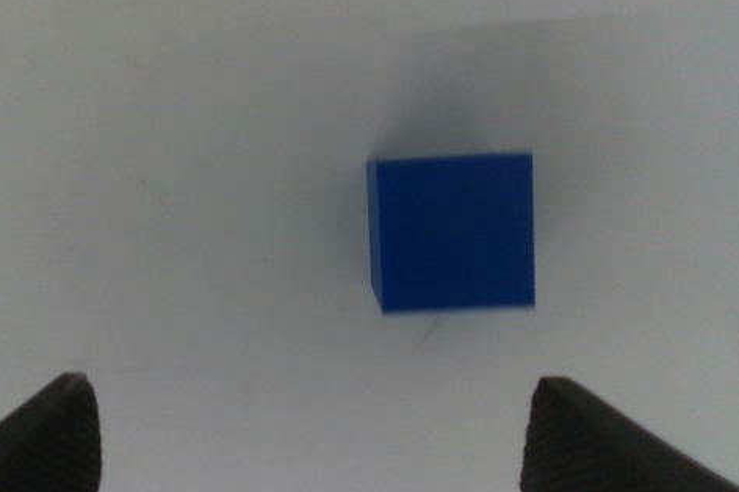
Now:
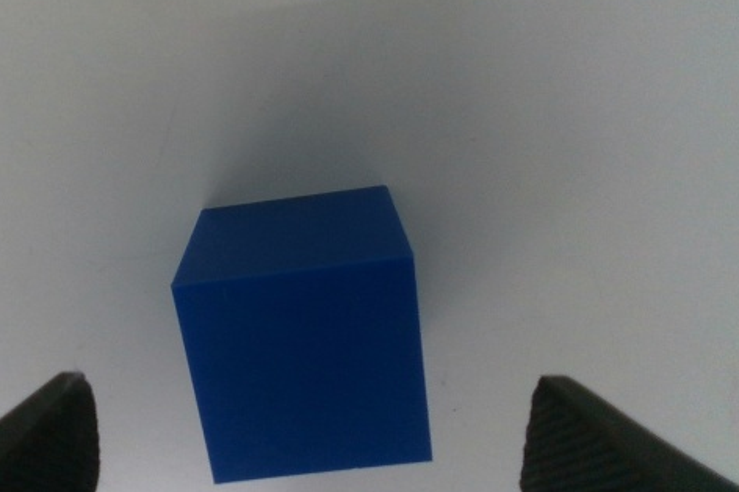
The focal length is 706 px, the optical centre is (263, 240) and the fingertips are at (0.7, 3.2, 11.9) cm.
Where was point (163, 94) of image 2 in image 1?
[350, 81]
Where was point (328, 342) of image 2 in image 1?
[470, 214]
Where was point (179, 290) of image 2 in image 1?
[379, 167]
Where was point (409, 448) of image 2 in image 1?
[518, 296]
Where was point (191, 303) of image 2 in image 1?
[386, 176]
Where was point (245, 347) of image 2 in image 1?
[416, 212]
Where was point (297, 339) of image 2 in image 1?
[451, 210]
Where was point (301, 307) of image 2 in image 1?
[455, 187]
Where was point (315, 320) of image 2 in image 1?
[464, 197]
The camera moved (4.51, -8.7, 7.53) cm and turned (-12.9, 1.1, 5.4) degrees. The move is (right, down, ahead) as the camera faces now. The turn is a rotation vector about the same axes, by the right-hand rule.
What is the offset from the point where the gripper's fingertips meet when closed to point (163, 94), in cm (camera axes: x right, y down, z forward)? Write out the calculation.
Same point in image 1: (350, 81)
Lens distortion: small
Without the rotation = (350, 81) rotated by (12.9, -1.1, -5.4) degrees = (318, -105)
Parallax in y = -105 − 94 = -199 px
Pixels from centre = -105 − 240 = -345 px
Depth = (focal length × move down − pixels from centre × move ahead) ÷ parallax = (706 × (-8.7) − (-345) × 7.53) ÷ (-199) = (-6142.2 − (-2597.85)) ÷ (-199) = -3544.35 ÷ (-199) = 17.8 cm
Right of the camera = (x − centre x) × depth ÷ focal length = (163 − 263) × 17.8 ÷ 706 = -2.5 cm
Down from the camera = (y − centre y) × depth ÷ focal length = (94 − 240) × 17.8 ÷ 706 = -3.7 cm
From the fingertips = (right, down, depth) − fingertips = (-2.5, -3.7, 17.8) − (0.7, 3.2, 11.9) = (-3.2, -6.9, 5.9) cm
Would closing now pinch that exact spot? no
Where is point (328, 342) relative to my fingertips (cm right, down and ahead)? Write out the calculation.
Same point in image 1: (470, 214)
Lens distortion: small
Without the rotation = (470, 214) rotated by (12.9, -1.1, -5.4) degrees = (452, 32)
Parallax in y = 32 − 342 = -310 px
Pixels from centre = 32 − 240 = -208 px
Depth = (focal length × move down − pixels from centre × move ahead) ÷ parallax = (706 × (-8.7) − (-208) × 7.53) ÷ (-310) = (-6142.2 − (-1566.24)) ÷ (-310) = -4575.96 ÷ (-310) = 14.8 cm
Right of the camera = (x − centre x) × depth ÷ focal length = (328 − 263) × 14.8 ÷ 706 = 1.4 cm
Down from the camera = (y − centre y) × depth ÷ focal length = (342 − 240) × 14.8 ÷ 706 = 2.1 cm
From the fingertips = (right, down, depth) − fingertips = (1.4, 2.1, 14.8) − (0.7, 3.2, 11.9) = (0.7, -1.1, 2.9) cm
Would closing now pinch that exact spot? no
